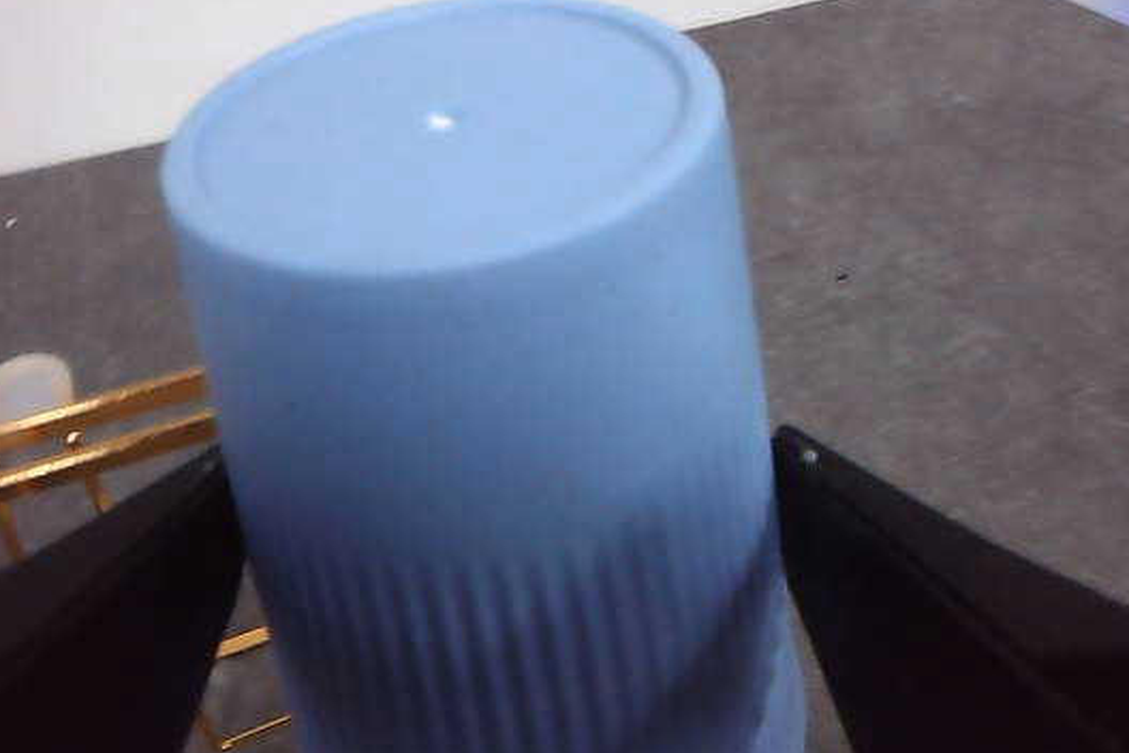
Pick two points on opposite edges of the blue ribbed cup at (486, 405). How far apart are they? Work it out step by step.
Actual size ≈ 5.9 cm
Edge pixels: (222, 440), (761, 370)
Apparent size = sqrt((761 - 222)^2 + (440 - 370)^2) = 544 px
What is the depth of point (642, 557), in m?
0.095
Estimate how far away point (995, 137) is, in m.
0.618
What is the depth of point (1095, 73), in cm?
68.7
